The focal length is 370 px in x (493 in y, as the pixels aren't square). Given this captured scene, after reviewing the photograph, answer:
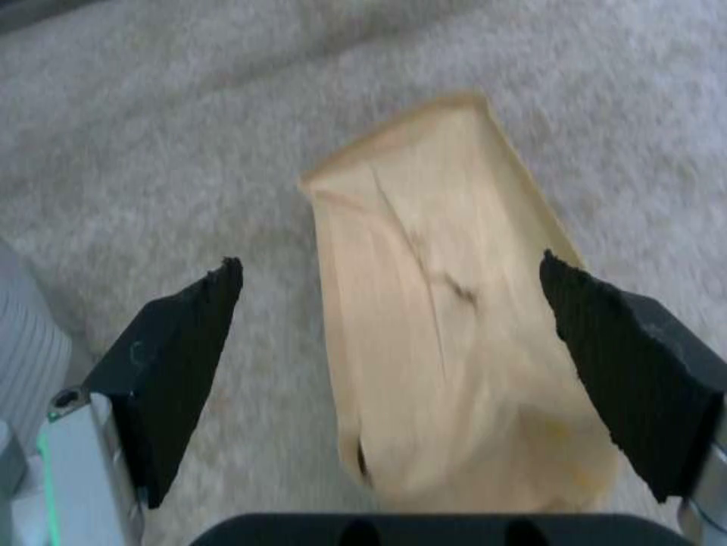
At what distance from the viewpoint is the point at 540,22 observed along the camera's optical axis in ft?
1.101

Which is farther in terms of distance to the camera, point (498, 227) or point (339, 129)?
point (339, 129)

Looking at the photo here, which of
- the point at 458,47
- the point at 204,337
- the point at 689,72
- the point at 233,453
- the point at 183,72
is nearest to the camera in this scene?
the point at 204,337

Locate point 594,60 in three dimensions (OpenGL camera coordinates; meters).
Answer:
(0.185, 0.129, -0.294)

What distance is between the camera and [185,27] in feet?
1.598

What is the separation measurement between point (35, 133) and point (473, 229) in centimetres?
50.4

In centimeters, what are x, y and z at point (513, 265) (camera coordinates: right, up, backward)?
(6.0, 0.3, -14.8)

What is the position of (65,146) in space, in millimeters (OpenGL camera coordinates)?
(-317, 102, -389)

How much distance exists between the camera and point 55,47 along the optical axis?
0.541 m

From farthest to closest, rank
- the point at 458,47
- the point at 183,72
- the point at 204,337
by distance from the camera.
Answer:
the point at 183,72 > the point at 458,47 > the point at 204,337

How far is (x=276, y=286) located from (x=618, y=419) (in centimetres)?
19.6

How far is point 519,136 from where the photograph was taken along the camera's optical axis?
26.9 cm

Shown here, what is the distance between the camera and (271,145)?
32.1 cm

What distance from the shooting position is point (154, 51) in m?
0.467

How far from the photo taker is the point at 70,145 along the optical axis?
388mm

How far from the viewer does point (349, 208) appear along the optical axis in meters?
0.171

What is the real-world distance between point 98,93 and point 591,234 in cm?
52.3

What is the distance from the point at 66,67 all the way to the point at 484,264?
23.92 inches

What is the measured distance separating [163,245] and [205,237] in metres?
0.034

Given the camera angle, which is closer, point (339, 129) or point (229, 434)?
point (229, 434)

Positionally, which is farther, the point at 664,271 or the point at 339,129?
the point at 339,129

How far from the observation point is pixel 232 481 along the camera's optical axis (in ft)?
0.608

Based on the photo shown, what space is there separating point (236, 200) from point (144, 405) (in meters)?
0.237
